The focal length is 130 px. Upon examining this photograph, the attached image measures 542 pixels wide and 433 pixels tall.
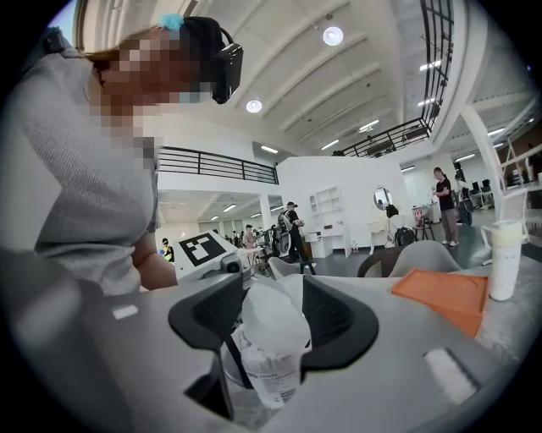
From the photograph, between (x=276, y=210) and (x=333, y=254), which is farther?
(x=276, y=210)

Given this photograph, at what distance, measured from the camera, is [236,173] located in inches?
163.17

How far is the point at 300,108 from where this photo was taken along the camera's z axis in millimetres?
4804

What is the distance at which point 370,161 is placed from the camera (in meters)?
2.661

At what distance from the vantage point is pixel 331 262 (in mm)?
2765

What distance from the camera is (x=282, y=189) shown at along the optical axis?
495.3 cm

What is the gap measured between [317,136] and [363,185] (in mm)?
5224

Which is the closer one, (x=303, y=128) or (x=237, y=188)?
(x=237, y=188)

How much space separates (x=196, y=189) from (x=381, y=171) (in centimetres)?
473.4

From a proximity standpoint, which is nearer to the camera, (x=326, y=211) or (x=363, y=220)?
(x=363, y=220)

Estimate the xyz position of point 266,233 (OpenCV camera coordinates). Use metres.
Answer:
(-0.245, 0.606, 3.690)

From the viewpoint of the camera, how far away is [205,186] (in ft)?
10.593

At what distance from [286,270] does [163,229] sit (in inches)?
284.48

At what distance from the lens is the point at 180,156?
3038 mm

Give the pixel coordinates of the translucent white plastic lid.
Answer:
(266,309)

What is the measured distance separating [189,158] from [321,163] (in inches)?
157.48

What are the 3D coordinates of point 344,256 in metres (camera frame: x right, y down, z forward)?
(1.751, 1.099, 2.896)

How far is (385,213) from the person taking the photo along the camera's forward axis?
8.179 feet
